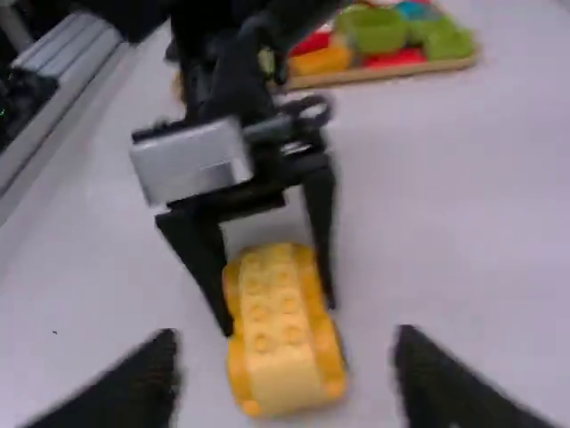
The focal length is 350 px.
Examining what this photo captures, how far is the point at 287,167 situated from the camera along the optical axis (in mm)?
190

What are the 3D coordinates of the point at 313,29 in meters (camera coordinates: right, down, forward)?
(0.016, -0.112, 0.206)

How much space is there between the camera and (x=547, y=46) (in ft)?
1.417

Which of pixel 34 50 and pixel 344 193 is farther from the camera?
pixel 34 50

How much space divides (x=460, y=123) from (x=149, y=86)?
1.294ft

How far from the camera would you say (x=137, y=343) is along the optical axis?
0.746 ft

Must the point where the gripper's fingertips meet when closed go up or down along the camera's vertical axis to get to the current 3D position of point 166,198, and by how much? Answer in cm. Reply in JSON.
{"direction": "up", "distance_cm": 4.3}

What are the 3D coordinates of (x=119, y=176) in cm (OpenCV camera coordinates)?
(-16.7, -4.1, 35.0)

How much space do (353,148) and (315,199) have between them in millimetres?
167

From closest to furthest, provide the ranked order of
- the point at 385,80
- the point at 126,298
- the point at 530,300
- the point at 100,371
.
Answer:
the point at 100,371
the point at 530,300
the point at 126,298
the point at 385,80

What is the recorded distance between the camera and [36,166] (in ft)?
1.203

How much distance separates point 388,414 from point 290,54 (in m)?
0.393

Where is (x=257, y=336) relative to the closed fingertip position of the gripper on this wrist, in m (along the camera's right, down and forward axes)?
(-0.015, 0.025, 0.081)

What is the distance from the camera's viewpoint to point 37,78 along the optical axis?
0.401m

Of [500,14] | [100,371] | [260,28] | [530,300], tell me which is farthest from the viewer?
[500,14]

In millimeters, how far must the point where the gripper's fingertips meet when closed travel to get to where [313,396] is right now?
92

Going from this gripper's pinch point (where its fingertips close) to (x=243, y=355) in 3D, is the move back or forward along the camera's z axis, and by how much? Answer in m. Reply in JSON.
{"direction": "forward", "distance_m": 0.081}

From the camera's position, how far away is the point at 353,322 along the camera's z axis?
0.728 ft

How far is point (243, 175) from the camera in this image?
0.136m

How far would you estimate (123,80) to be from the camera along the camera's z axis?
1.645 ft

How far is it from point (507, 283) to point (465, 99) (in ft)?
0.759

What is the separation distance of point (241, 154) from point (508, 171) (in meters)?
0.262

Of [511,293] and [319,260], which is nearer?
[319,260]

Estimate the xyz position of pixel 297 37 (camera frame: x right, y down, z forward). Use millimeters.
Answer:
(7, -107, 205)

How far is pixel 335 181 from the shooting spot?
18.9cm

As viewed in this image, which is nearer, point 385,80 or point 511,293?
point 511,293

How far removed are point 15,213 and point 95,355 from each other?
0.327 m
